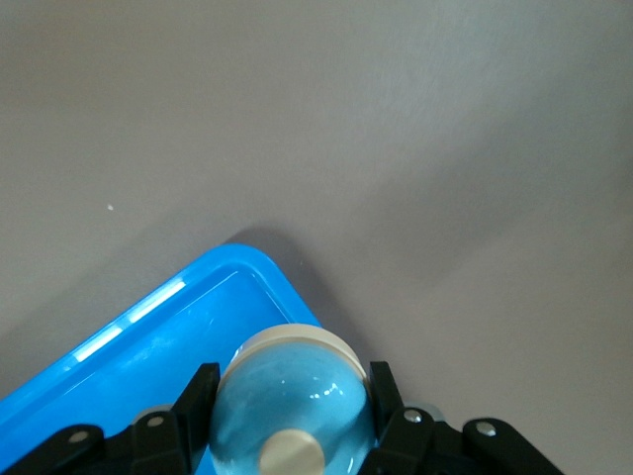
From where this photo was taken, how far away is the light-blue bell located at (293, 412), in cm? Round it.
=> About 12 cm
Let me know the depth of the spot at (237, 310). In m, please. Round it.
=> About 0.30 m
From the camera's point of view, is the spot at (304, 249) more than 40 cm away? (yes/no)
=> No
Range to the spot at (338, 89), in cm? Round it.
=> About 28 cm
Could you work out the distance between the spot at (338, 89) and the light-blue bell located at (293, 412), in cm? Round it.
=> About 23 cm
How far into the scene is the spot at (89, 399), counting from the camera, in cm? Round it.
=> About 31 cm
